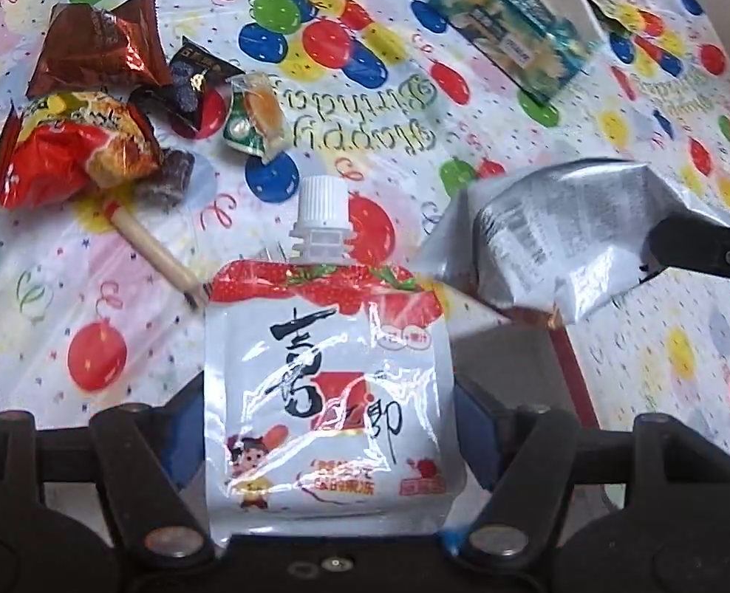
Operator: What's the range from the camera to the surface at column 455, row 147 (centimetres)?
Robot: 42.9
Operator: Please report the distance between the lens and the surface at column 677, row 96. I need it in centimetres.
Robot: 60.3
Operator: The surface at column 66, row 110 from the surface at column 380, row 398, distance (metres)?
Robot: 0.256
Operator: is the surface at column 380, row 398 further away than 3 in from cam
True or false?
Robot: true
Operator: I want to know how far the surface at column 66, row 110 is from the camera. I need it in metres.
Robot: 0.272
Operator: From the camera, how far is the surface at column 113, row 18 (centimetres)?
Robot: 30.4
